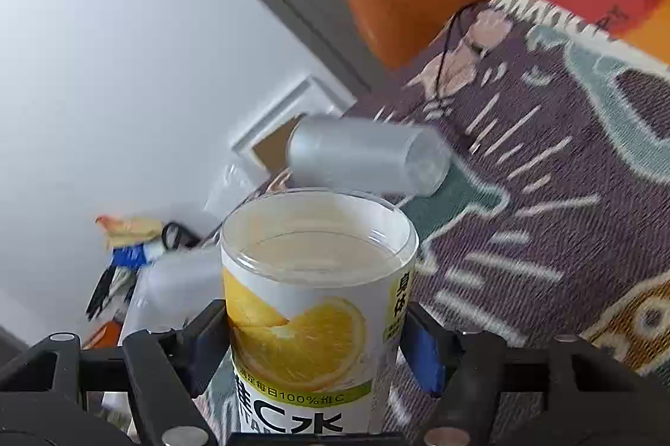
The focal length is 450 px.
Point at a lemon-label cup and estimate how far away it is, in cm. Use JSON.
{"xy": [319, 265], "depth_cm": 10.8}
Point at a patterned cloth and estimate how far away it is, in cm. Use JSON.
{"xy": [611, 206], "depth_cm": 21.2}
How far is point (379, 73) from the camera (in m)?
1.68
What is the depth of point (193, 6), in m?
1.51
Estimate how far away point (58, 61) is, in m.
1.55
